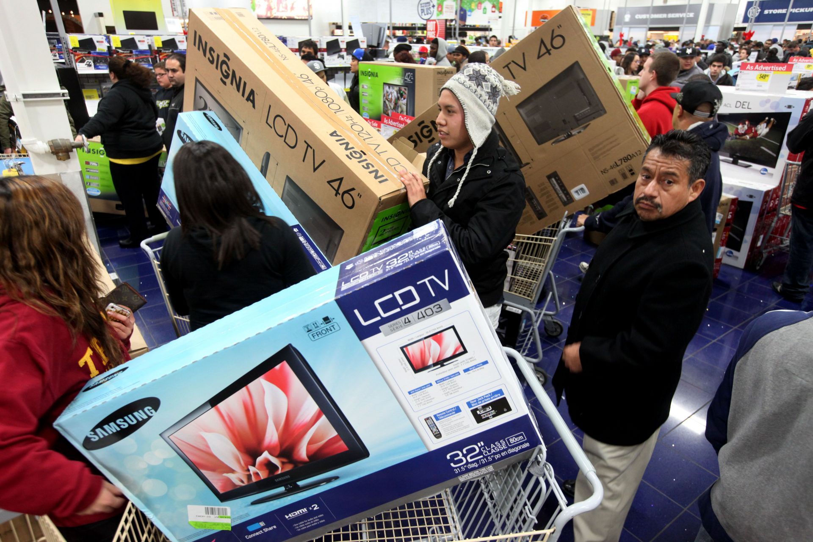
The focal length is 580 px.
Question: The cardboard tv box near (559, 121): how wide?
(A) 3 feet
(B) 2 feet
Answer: (A)

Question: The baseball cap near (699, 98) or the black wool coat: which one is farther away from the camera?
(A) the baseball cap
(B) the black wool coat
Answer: (A)

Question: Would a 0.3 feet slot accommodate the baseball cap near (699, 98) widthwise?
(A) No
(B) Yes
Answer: (A)

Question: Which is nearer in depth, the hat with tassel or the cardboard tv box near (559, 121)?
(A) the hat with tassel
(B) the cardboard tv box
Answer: (A)

